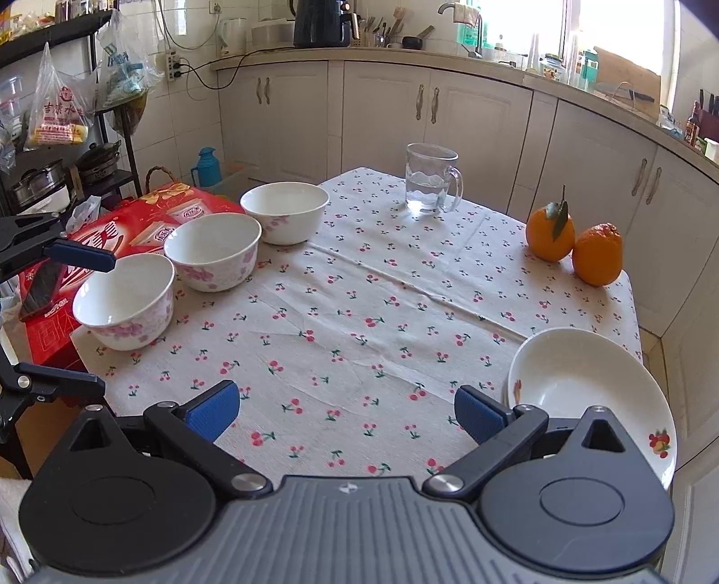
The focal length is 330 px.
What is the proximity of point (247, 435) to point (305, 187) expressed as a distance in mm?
330

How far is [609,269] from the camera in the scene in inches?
13.92

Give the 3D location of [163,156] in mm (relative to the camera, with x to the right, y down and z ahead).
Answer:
(-966, -799, 1427)

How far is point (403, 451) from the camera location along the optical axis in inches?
8.74

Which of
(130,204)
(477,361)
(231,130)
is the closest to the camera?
(477,361)

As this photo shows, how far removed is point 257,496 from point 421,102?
129.7cm

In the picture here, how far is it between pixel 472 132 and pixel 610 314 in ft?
3.022

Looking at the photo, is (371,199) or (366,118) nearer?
(371,199)

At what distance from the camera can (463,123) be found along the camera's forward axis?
1007mm

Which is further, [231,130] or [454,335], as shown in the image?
[231,130]

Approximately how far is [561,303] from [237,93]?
1.784 meters

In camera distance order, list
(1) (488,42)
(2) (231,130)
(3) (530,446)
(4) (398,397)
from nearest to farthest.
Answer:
1. (3) (530,446)
2. (4) (398,397)
3. (1) (488,42)
4. (2) (231,130)

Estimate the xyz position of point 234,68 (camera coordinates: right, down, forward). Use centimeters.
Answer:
(-59.1, -124.5, 133.6)

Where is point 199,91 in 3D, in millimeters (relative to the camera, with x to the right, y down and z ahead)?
(-797, -1166, 1392)

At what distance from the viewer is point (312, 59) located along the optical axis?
3.671ft

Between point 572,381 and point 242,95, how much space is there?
1835 mm

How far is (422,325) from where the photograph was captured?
31.7cm

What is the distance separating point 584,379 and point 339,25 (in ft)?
4.967

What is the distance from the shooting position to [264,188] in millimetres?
423

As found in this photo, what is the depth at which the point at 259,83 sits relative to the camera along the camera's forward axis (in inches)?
52.64

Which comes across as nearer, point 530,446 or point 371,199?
point 530,446

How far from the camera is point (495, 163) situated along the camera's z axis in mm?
1026

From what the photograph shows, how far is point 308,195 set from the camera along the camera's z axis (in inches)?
16.96
